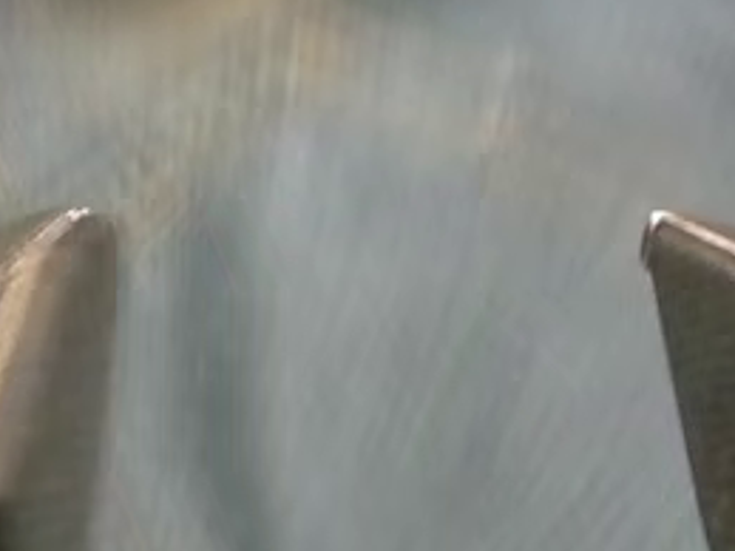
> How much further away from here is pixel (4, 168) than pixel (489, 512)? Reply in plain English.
Subtracting the depth of pixel (489, 512) from that of pixel (4, 168) gives 1.3 inches.
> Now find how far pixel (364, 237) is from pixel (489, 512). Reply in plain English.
Straight-line distance, pixel (489, 512) to pixel (364, 237): 1.9 inches.
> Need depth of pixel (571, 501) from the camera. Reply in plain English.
From the viewpoint of this photo, pixel (571, 501) is 5.6 inches away.
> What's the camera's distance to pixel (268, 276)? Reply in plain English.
Pixel (268, 276) sits 6.5 inches from the camera.
